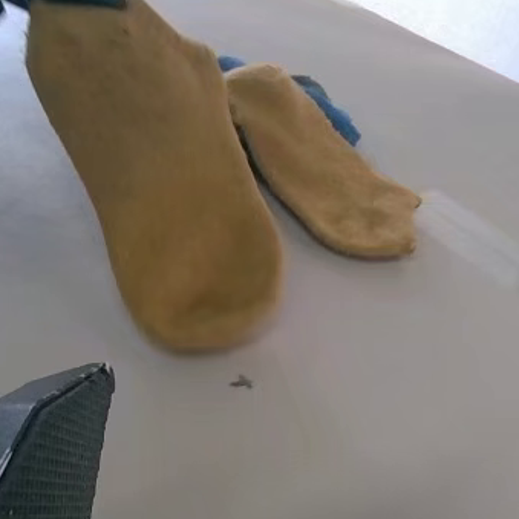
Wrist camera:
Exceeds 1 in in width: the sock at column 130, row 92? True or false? true
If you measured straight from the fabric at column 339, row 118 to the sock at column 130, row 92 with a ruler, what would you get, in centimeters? Around 21.7 cm, point to point.
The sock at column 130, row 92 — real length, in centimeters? It's about 13.8 cm long.
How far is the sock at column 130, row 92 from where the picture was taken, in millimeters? It's roughly 228 mm from the lens.
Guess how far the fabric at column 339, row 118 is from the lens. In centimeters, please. Looks like 41.2 cm.
